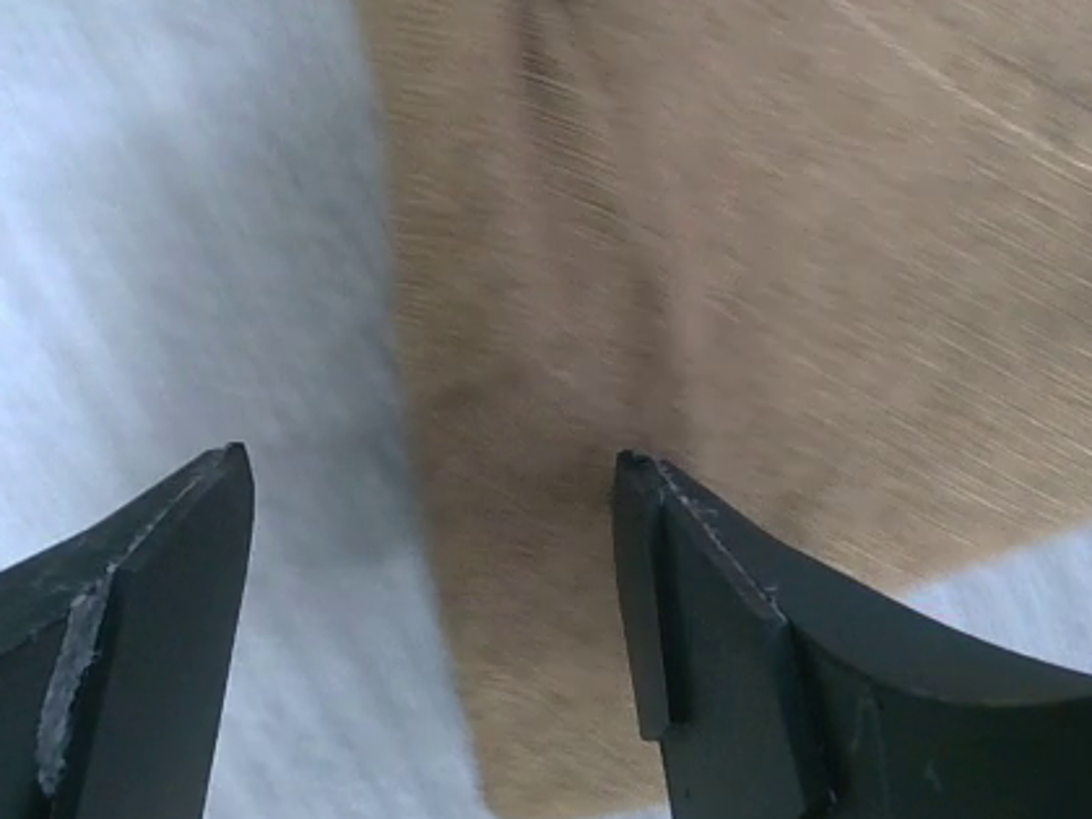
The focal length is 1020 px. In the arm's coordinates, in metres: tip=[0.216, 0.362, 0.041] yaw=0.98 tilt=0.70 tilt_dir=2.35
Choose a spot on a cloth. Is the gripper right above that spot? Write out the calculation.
Cloth: at (828, 79)
Where the gripper would land: (412, 441)
Error right in the image ≈ 0.069 m
Error up in the image ≈ 0.061 m
Image right, in the arm's axes = (cos(yaw), sin(yaw)) = (cos(0.98), sin(0.98)) = (0.557, 0.830)
Image up, in the arm's axes = (-sin(yaw), cos(yaw)) = (-0.830, 0.557)
Move = error right · image right + error up · image up = 0.069 · (0.557, 0.830) + 0.061 · (-0.830, 0.557) = (-0.012, 0.091) m
New position = tip + move = (0.216, 0.362) + (-0.012, 0.091) = (0.204, 0.453) m
Distance to move = √((-0.012)² + 0.091²) = 0.092 m
Lined up (within 0.02 m)? 0.092 ≥ 0.02, so no
